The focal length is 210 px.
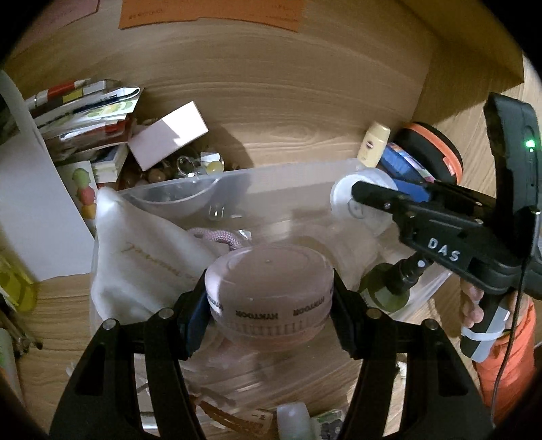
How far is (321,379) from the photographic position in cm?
12.2

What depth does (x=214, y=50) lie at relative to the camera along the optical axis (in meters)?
0.162

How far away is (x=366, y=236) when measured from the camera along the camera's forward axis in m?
0.160

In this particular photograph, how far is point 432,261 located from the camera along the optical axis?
94mm

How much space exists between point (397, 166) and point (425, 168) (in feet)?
0.198

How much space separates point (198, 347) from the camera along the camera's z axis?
71 mm

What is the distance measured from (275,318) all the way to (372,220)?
0.135 meters

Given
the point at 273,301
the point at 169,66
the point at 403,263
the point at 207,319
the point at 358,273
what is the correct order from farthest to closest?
the point at 169,66 → the point at 358,273 → the point at 403,263 → the point at 207,319 → the point at 273,301

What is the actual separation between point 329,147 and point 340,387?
33.0cm

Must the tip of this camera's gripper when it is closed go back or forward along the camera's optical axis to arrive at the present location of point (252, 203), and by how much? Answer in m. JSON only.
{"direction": "forward", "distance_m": 0.072}

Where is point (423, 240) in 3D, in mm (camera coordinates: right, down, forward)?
(79, 11, 87)

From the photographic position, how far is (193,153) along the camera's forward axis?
7.55 inches

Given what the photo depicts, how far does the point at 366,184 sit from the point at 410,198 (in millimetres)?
39

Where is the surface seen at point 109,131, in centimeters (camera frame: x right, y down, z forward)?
(-10.8, -5.9, 10.0)

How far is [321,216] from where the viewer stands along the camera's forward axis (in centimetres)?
24.5

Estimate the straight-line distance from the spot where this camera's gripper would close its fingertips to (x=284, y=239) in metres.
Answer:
0.087

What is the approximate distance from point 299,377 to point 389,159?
339 mm

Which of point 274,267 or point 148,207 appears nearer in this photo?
point 274,267

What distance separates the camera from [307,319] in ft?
0.226

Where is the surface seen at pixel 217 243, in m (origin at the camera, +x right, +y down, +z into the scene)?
(-0.041, 0.019, 0.158)

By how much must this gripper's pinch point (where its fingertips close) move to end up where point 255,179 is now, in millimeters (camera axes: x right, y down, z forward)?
(-12, -69, 47)

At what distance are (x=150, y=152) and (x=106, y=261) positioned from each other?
115 mm

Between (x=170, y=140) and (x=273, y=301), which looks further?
(x=170, y=140)

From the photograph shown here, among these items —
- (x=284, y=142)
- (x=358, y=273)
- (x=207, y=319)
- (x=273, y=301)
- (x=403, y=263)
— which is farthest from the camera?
(x=284, y=142)

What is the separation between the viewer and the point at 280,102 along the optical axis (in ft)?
0.782

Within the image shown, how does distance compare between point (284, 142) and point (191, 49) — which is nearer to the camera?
point (191, 49)

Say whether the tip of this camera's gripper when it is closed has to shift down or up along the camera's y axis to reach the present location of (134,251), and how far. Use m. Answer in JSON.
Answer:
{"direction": "up", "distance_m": 0.019}
